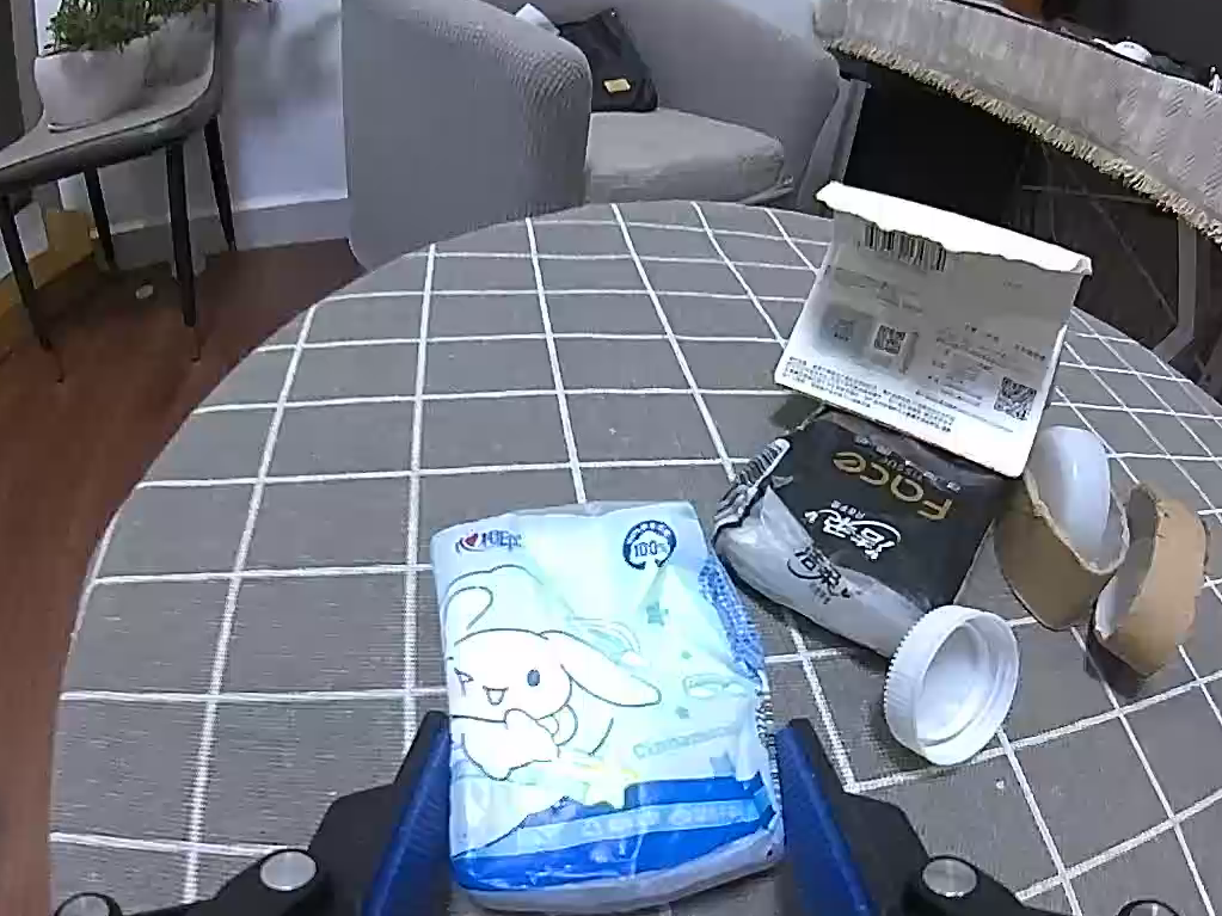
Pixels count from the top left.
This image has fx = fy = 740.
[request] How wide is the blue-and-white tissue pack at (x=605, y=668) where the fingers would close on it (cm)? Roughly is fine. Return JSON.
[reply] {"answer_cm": 5}
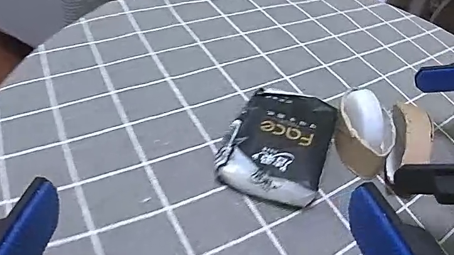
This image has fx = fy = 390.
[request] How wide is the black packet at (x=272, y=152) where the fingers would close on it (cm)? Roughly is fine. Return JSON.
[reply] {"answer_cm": 6}
